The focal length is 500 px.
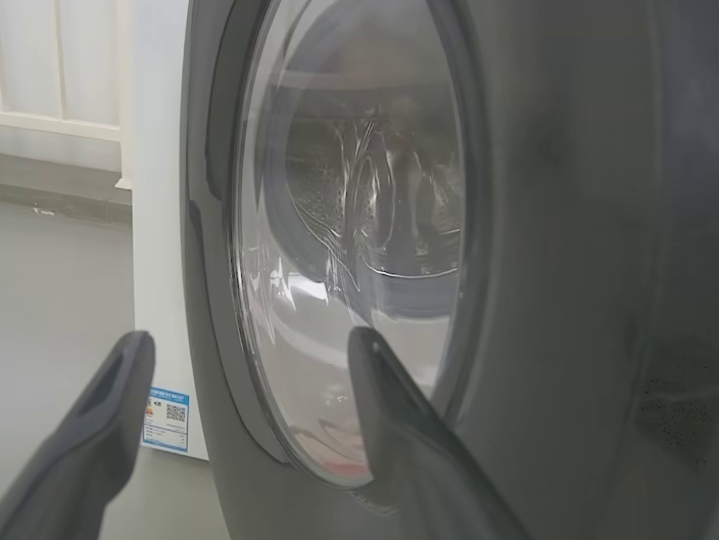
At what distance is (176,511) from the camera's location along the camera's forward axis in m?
0.620

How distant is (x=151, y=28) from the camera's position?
0.415m

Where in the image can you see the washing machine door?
(567, 265)

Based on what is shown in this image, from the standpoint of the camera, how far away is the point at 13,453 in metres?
0.632

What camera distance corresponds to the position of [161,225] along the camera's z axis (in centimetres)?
50.9

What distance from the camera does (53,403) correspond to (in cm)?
73.0

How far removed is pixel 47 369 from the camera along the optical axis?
0.797m

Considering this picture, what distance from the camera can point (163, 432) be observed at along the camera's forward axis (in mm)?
662

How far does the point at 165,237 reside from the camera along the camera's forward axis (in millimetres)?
514
